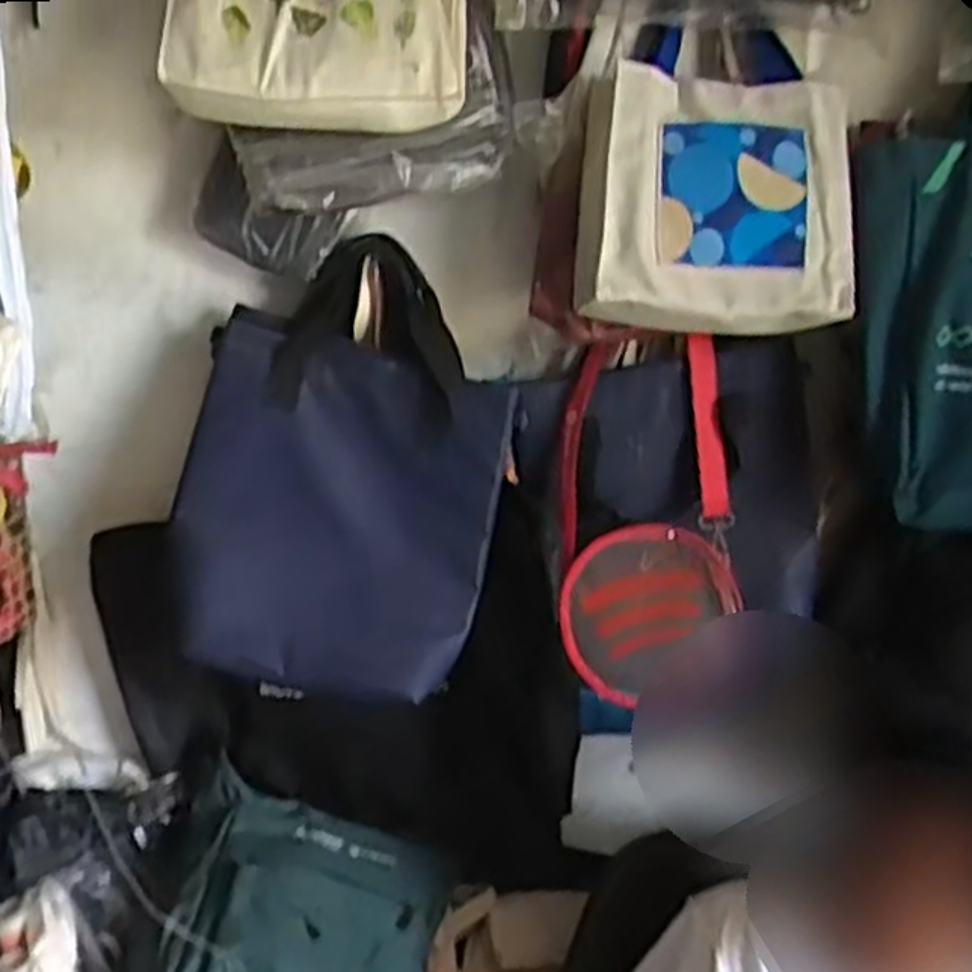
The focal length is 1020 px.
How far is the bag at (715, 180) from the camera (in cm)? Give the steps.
Edge pixels: (579, 198), (852, 198)
Actual span: about 28.3 cm
Apparent span = 852 - 579 = 273 px
Distance = focal length * actual span / apparent span = 1020 * 28.3 / 273 = 105.7 cm
